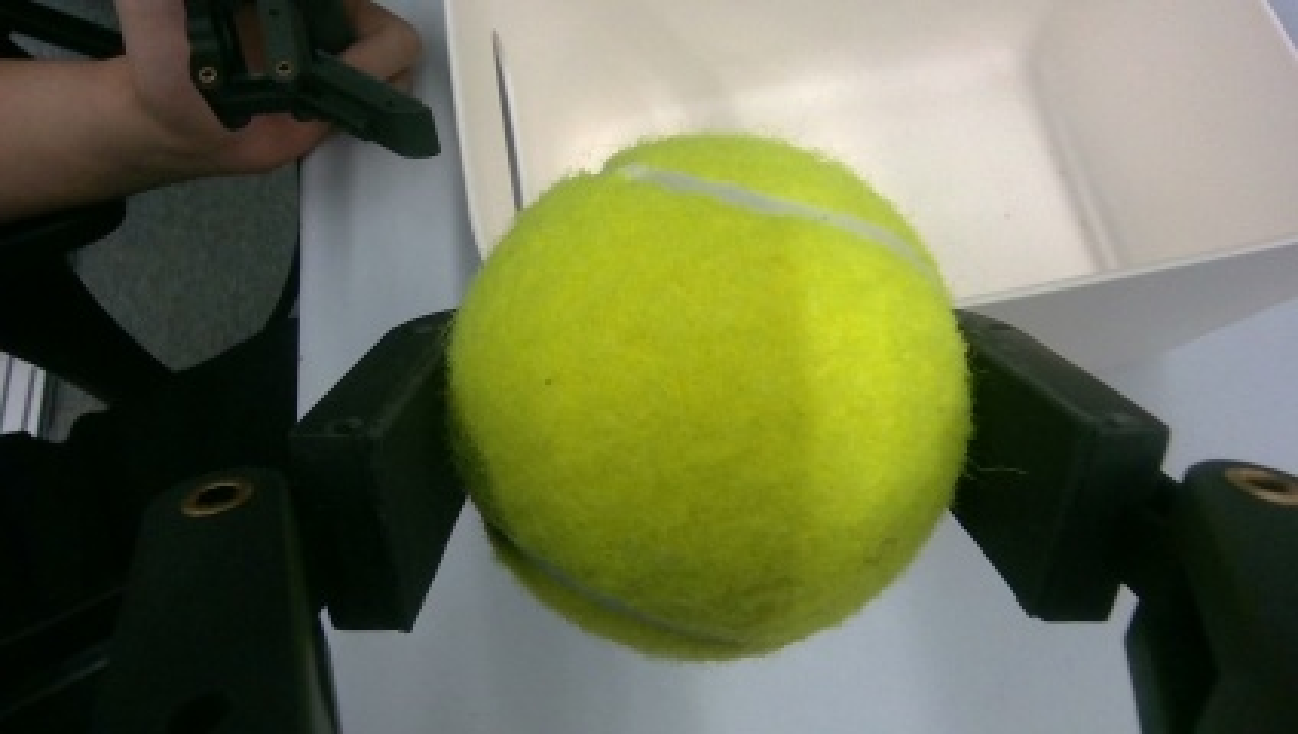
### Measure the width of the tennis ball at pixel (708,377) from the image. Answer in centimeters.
6.2

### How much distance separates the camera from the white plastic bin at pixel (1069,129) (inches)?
11.6

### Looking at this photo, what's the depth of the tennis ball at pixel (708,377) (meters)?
0.068

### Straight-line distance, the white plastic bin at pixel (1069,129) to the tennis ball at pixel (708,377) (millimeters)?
309

